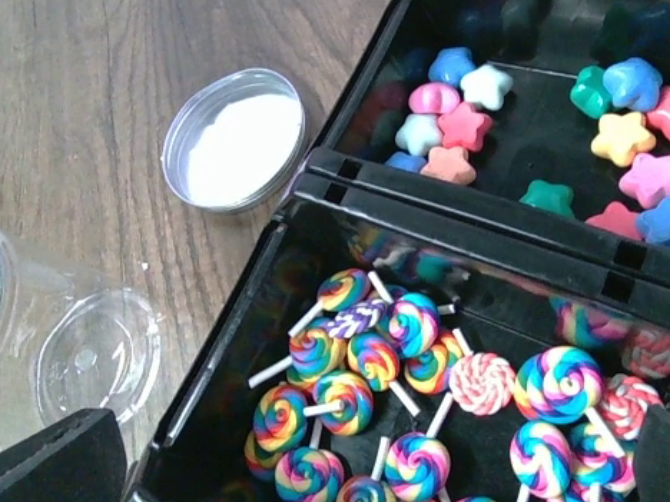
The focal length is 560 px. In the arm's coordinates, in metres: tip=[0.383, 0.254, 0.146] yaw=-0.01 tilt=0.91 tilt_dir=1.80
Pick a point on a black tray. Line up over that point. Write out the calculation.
Black tray: pixel (516, 262)
Spot straight below the gripper: (475, 473)
Error right in the picture ≈ 0.024 m
Error up in the picture ≈ 0.051 m
Picture right, in the arm's axes = (cos(yaw), sin(yaw)) = (cos(-0.01), sin(-0.01)) = (1.000, -0.010)
Picture up, in the arm's axes = (-sin(yaw), cos(yaw)) = (0.010, 1.000)
Move = error right × picture right + error up × picture up = 0.024 × (1.000, -0.010) + 0.051 × (0.010, 1.000) = (0.025, 0.051) m
Goal = tip + move = (0.383, 0.254) + (0.025, 0.051) = (0.408, 0.305) m
Length of the move = √(0.025² + 0.051²) = 0.057 m
Lined up before moving (within 0.02 m)? 0.057 ≥ 0.02, so no
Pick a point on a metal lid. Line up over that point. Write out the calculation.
Metal lid: pixel (232, 158)
Spot straight below the gripper: (475, 473)
Error right in the picture ≈ -0.124 m
Error up in the picture ≈ 0.163 m
Picture right, in the arm's axes = (cos(yaw), sin(yaw)) = (cos(-0.01), sin(-0.01)) = (1.000, -0.010)
Picture up, in the arm's axes = (-sin(yaw), cos(yaw)) = (0.010, 1.000)
Move = error right × picture right + error up × picture up = -0.124 × (1.000, -0.010) + 0.163 × (0.010, 1.000) = (-0.122, 0.164) m
Goal = tip + move = (0.383, 0.254) + (-0.122, 0.164) = (0.261, 0.418) m
Length of the move = √((-0.122)² + 0.164²) = 0.204 m
Lined up before moving (within 0.02 m)? 0.204 ≥ 0.02, so no
